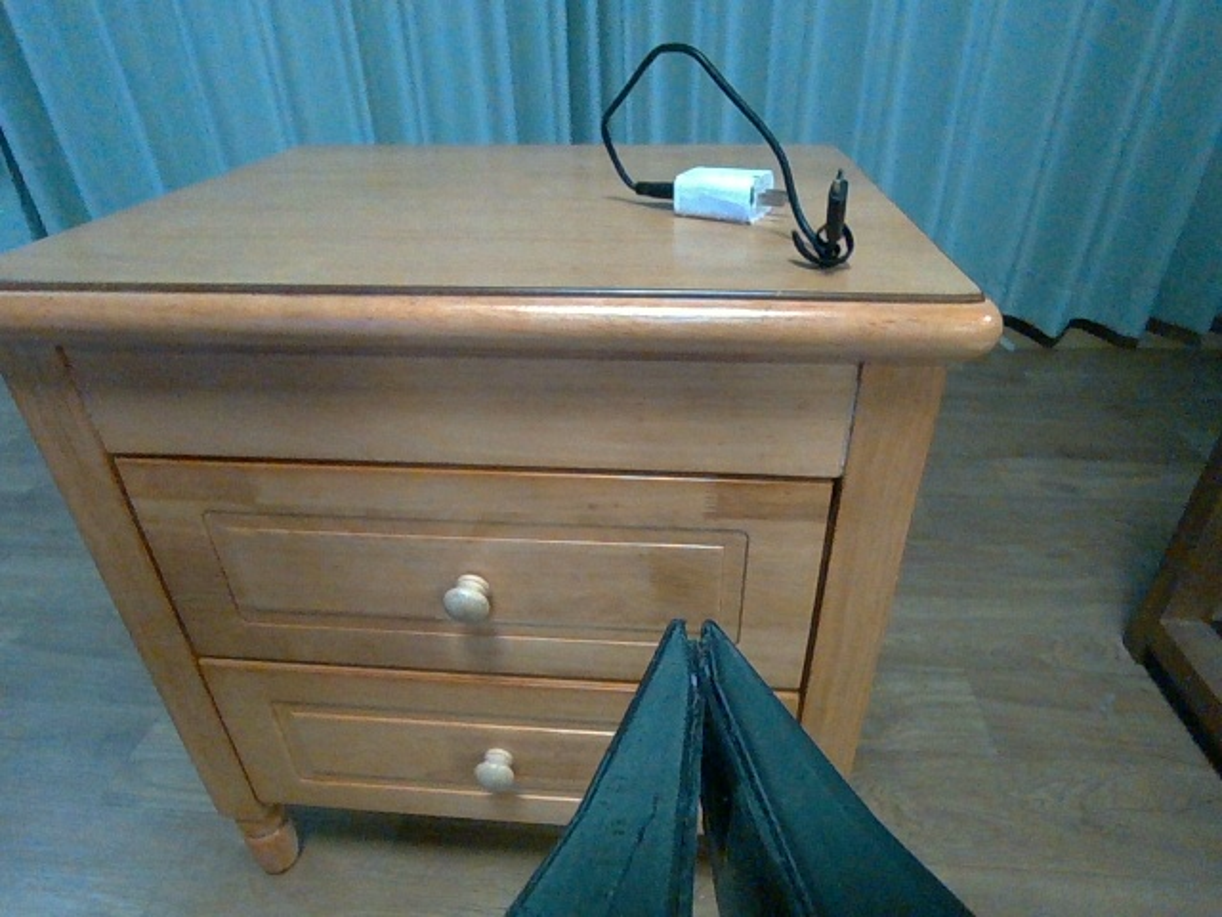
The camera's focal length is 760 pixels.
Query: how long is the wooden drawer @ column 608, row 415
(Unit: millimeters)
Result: 370 millimeters
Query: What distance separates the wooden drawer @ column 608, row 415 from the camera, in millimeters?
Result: 352 millimeters
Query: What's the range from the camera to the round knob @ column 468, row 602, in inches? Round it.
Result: 16 inches
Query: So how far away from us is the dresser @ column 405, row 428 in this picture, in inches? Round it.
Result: 14 inches
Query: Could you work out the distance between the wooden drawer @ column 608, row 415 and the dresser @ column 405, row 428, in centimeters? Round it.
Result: 10 centimeters
